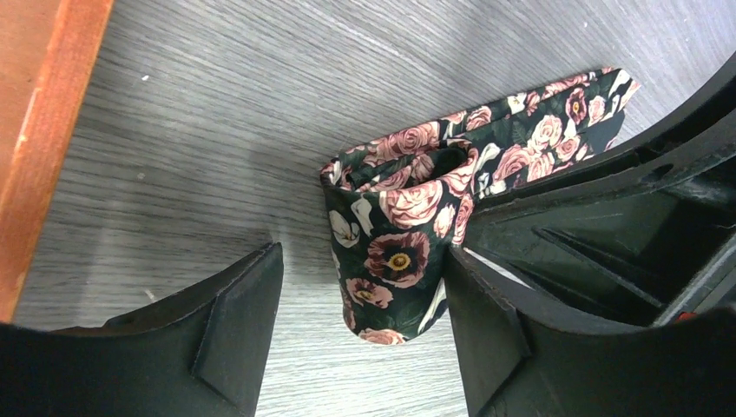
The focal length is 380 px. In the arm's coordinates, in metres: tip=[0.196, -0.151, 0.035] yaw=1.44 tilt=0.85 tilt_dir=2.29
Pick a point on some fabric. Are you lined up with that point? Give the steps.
Fabric: pixel (399, 164)
Where the gripper would land if it went straight down: (361, 255)
Error right in the image ~ 0.031 m
Error up in the image ~ 0.031 m
Image right, in the arm's axes = (cos(yaw), sin(yaw)) = (cos(1.44), sin(1.44)) = (0.130, 0.991)
Image up, in the arm's axes = (-sin(yaw), cos(yaw)) = (-0.991, 0.130)
Move = error right * image right + error up * image up = 0.031 * (0.130, 0.991) + 0.031 * (-0.991, 0.130) = (-0.027, 0.035) m
Target = tip + move = (0.196, -0.151) + (-0.027, 0.035) = (0.169, -0.116) m
Length of the move = sqrt((-0.027)**2 + 0.035**2) = 0.044 m
Lined up (within 0.02 m)? 0.044 >= 0.02, so no
